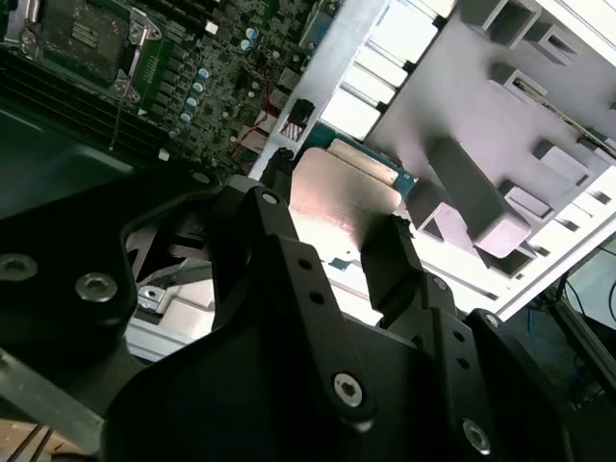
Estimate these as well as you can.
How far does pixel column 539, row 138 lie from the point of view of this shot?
34.9 centimetres, roughly.
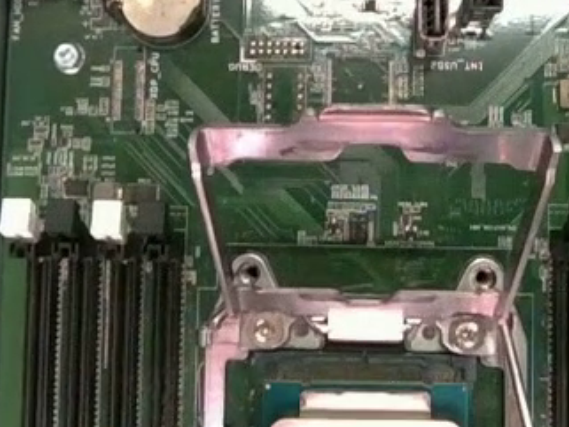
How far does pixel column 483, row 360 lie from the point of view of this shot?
16.3 centimetres, roughly.
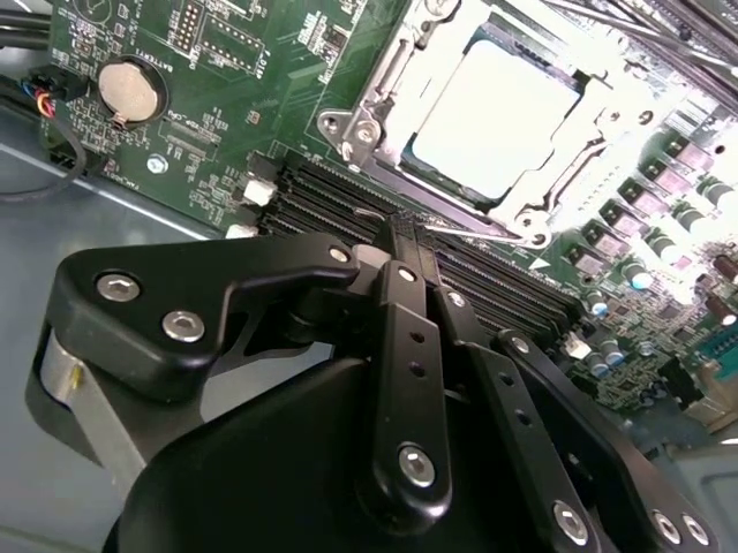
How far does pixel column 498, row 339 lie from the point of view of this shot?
11.8 centimetres, roughly.
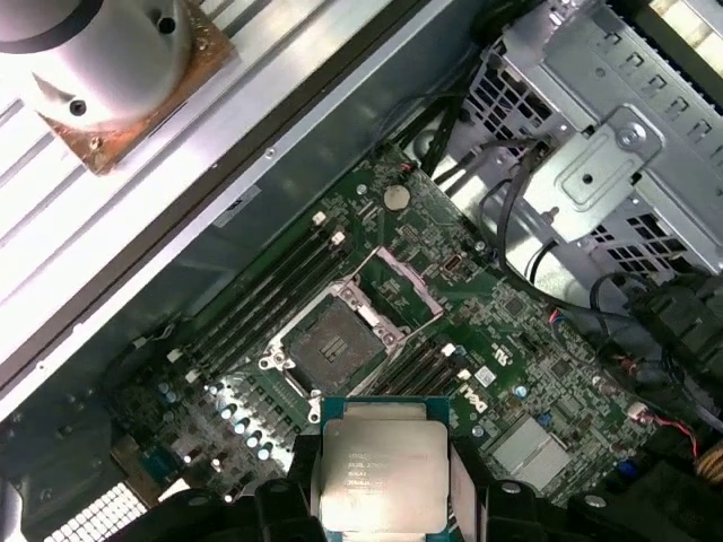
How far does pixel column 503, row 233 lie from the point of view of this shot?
29.7 centimetres, roughly.
